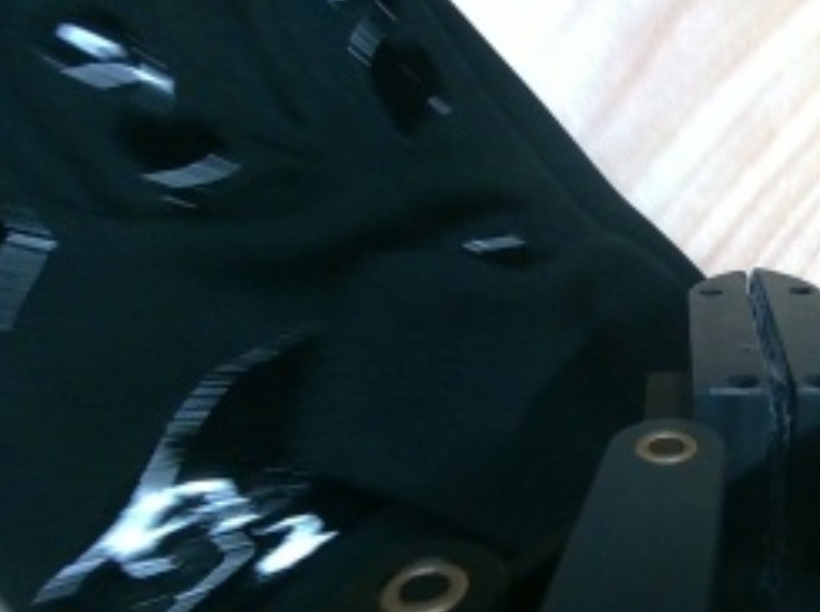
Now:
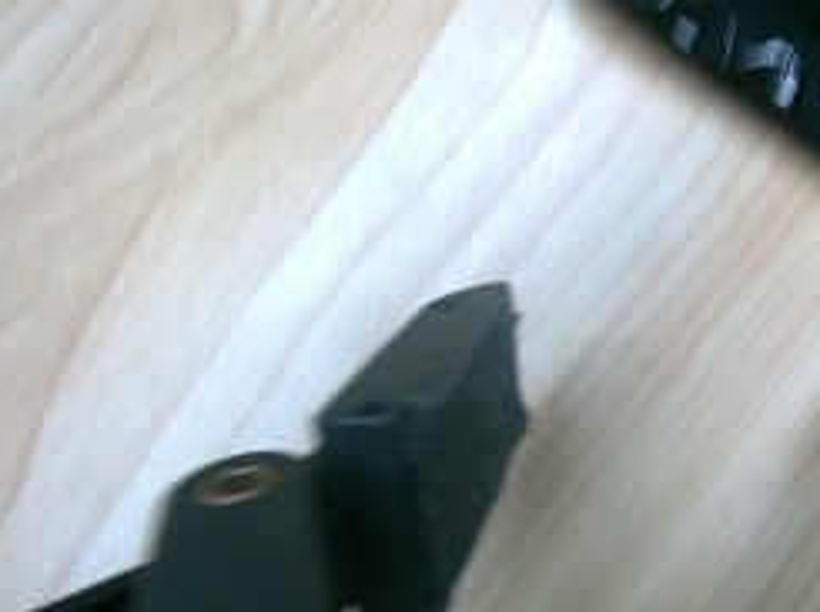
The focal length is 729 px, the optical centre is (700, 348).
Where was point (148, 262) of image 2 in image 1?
out of view
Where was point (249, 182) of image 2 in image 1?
out of view
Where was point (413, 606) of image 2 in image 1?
on the gripper
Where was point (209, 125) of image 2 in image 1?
out of view
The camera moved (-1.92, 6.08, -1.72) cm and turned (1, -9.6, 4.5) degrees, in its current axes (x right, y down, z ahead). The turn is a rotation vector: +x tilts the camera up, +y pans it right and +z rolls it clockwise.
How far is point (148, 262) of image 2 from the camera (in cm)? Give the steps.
Same point in image 1: out of view, so can't triangulate
Depth by eye: about 11.4 cm
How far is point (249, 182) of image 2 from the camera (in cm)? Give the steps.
Same point in image 1: out of view, so can't triangulate
Depth by eye: about 12.0 cm
